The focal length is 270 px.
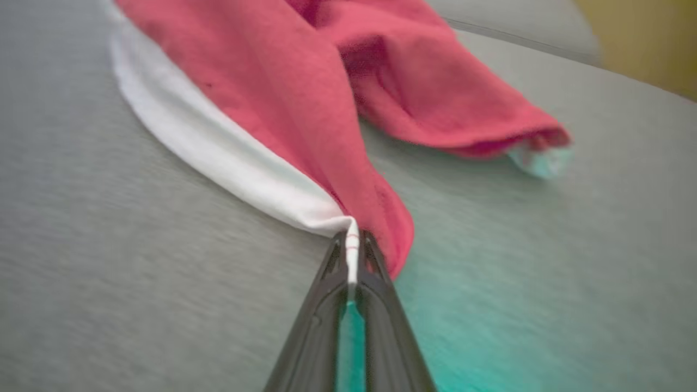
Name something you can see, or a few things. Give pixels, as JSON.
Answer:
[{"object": "grey upholstered cushion", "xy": [109, 261]}, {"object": "broad white band", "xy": [195, 134]}]

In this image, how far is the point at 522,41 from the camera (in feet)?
1.309

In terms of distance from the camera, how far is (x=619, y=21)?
398mm

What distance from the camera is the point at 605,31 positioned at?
42.0cm

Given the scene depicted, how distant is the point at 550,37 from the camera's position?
1.322 feet
